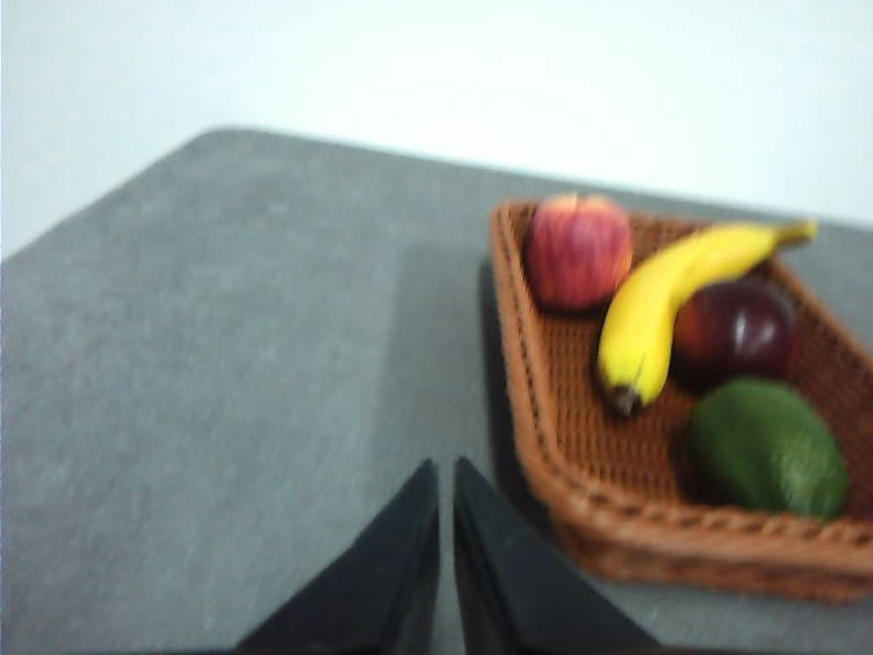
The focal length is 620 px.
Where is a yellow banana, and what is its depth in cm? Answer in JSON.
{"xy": [664, 306], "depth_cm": 36.1}
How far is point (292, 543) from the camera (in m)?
0.247
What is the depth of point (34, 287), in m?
0.375
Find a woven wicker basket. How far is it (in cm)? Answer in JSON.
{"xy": [546, 396], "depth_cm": 25.8}
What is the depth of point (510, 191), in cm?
65.3
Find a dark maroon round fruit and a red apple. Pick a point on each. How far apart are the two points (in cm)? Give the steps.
Dark maroon round fruit: at (735, 329), depth ≈ 33.2 cm
Red apple: at (580, 250), depth ≈ 38.0 cm
Offset across the image ≈ 8.7 cm
Depth offset = 38.0 − 33.2 = 4.8 cm
Total distance = √(offset across the image² + depth offset²) = √(8.7² + 4.8²) = 9.9 cm
